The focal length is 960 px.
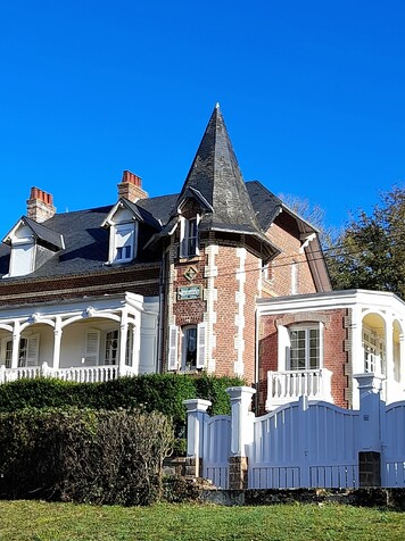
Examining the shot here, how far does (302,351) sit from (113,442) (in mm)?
13215

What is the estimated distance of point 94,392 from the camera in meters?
26.3

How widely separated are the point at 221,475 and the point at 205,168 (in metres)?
15.9

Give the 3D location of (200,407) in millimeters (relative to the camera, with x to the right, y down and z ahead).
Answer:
(-32, 2611, 18230)

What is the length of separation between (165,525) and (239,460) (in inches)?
141

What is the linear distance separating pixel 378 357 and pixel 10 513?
17.6 m

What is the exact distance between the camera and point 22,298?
3412 centimetres

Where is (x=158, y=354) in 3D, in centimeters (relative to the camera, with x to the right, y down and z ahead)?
(-137, 262, 2999)

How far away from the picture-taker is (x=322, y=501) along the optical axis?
15032 mm

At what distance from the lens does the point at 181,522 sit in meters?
13.9

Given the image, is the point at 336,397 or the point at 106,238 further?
the point at 106,238

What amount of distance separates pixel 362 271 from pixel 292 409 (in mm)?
23126

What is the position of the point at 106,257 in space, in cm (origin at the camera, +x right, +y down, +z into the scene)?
(-336, -46, 3352)

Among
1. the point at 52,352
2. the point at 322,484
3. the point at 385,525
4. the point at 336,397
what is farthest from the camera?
the point at 52,352

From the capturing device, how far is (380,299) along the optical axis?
94.8ft

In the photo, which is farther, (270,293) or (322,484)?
(270,293)

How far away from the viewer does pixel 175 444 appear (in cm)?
2055

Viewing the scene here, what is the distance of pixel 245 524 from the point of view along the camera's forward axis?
43.7 ft

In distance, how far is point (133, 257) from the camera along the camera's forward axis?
3239 cm

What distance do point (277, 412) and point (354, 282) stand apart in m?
22.7

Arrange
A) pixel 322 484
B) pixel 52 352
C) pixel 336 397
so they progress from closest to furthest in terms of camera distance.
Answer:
pixel 322 484 < pixel 336 397 < pixel 52 352

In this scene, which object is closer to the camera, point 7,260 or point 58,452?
point 58,452

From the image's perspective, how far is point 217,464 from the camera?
17623mm
